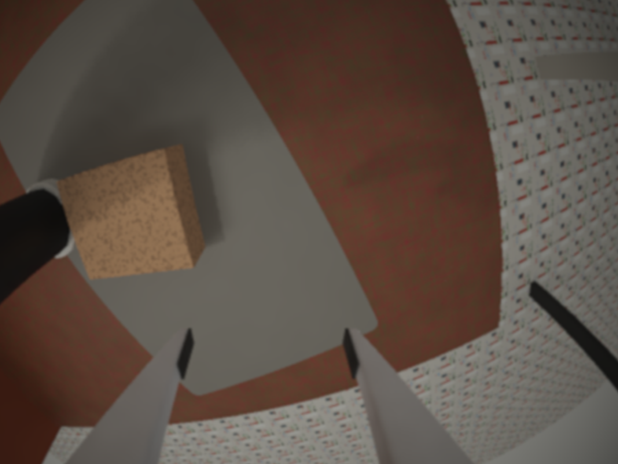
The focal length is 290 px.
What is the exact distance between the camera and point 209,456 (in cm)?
186.0

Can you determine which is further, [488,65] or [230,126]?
[488,65]

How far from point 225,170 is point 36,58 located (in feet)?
0.873

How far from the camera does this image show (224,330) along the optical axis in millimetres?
312

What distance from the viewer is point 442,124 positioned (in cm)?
25.0

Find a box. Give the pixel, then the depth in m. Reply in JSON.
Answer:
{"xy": [135, 214], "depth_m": 0.211}

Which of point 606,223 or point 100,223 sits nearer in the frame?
point 100,223

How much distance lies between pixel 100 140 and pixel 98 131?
1.0cm

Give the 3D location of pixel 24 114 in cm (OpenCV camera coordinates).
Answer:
(-31.1, -14.2, 19.5)

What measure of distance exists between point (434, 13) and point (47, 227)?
0.418 m

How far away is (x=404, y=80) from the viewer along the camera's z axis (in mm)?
234

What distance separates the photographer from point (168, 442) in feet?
5.795

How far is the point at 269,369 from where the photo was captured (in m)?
0.341

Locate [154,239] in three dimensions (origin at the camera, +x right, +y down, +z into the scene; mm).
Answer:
(-128, 5, 220)

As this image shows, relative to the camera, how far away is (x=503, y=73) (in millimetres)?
1003

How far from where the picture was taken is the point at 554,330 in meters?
1.657

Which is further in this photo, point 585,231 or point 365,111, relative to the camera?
point 585,231

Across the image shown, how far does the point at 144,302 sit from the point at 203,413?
0.222m
